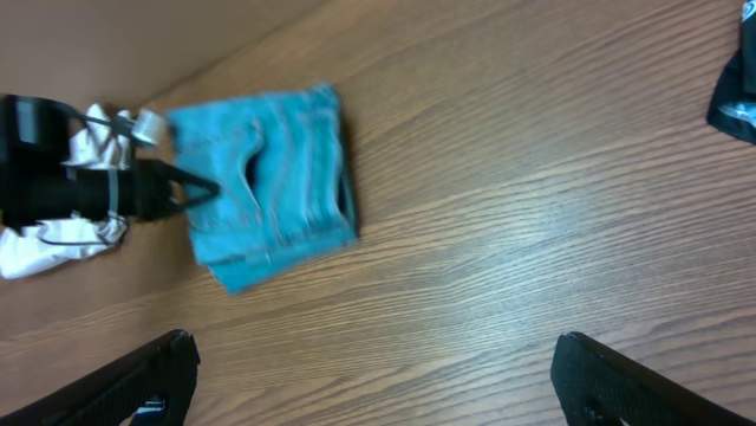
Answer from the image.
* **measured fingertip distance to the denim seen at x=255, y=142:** 414 millimeters
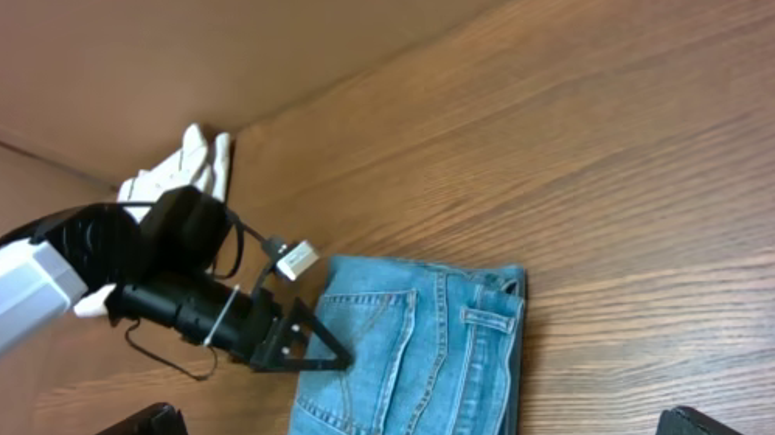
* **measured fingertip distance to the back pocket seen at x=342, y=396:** 393 millimeters
